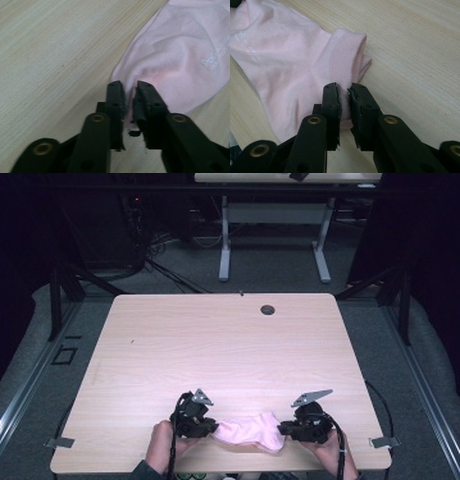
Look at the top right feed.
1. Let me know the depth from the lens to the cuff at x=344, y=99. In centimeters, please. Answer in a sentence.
The cuff at x=344, y=99 is at a depth of 9.5 centimeters.
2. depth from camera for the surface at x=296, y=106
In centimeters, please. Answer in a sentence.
In camera coordinates, the surface at x=296, y=106 has a depth of 10.0 centimeters.
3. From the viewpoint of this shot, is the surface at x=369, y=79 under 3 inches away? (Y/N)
N.
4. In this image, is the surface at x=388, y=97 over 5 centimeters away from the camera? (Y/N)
Y.
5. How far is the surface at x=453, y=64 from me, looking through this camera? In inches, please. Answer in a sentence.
The surface at x=453, y=64 appears at a camera distance of 4.8 inches.
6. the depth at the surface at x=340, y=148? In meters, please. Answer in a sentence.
From the viewpoint of this photo, the surface at x=340, y=148 is 0.117 meters away.
